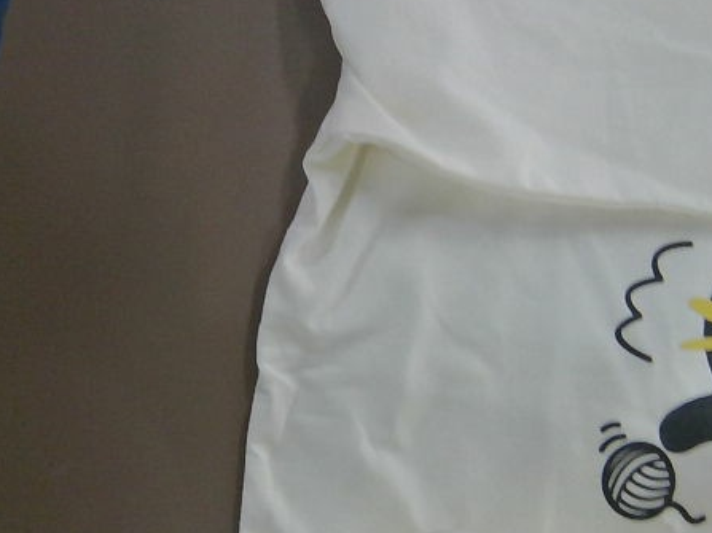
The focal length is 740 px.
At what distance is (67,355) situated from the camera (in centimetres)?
28.7

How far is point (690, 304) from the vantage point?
1.034 feet

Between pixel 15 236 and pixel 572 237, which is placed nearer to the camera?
pixel 15 236

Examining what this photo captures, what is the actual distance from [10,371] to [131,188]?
86 millimetres

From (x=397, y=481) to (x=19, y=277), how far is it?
170 mm

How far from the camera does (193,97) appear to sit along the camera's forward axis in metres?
0.300

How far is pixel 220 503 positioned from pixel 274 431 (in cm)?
3.5

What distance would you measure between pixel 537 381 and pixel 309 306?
0.097 meters

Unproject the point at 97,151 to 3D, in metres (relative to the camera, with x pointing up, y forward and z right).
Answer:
(0.046, 0.294, -0.104)

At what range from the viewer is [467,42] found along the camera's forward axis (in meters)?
0.309

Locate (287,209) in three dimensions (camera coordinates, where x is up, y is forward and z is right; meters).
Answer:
(0.023, 0.301, -0.028)

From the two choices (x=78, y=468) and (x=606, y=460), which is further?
(x=606, y=460)

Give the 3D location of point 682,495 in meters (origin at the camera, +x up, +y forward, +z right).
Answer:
(-0.094, 0.308, 0.134)

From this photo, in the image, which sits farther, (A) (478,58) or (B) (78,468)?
(A) (478,58)

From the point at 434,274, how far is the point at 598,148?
88 mm

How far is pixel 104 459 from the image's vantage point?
0.938ft

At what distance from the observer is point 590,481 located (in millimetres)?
304

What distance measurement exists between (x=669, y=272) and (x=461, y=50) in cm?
12.7

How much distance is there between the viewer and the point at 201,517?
0.288m

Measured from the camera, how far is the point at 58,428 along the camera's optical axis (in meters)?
0.285

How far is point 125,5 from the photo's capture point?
0.300m
